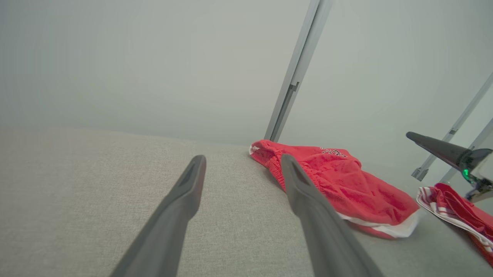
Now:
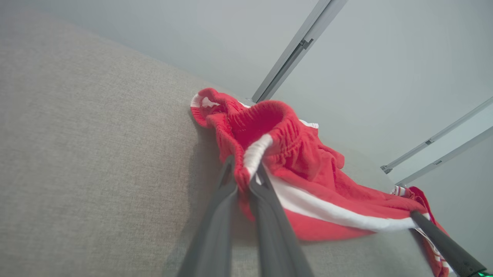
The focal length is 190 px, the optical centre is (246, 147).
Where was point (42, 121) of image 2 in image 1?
[120, 208]
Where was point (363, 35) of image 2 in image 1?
[341, 64]
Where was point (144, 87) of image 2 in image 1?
[177, 165]
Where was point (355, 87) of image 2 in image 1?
[352, 106]
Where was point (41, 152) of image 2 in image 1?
[124, 228]
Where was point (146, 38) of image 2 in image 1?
[167, 122]
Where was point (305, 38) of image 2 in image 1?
[292, 83]
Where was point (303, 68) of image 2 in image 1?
[299, 105]
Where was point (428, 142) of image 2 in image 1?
[452, 132]
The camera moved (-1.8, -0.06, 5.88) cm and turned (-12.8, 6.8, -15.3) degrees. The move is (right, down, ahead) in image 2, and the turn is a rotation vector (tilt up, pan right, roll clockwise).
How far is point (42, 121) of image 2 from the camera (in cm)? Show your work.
Match in image 1: (120, 208)
Lens distortion: too large to triangulate
Depth ~ 13.3 cm
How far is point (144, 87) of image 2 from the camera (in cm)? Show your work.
Match in image 1: (177, 165)
Lens distortion: small
With the camera's turn undone = (177, 165) rotated by (12.8, -6.8, 15.3) degrees = (152, 99)
Disparity in y = 99 - 87 = 12 px
Pixels from centre = 99 - 147 = -48 px
Depth = (focal length * move down - pixels from centre * move ahead) / disparity = (190 * (-0.06) - (-48) * 5.88) / 12 = (-11.4 - (-282.24)) / 12 = 270.84 / 12 = 22.6 cm
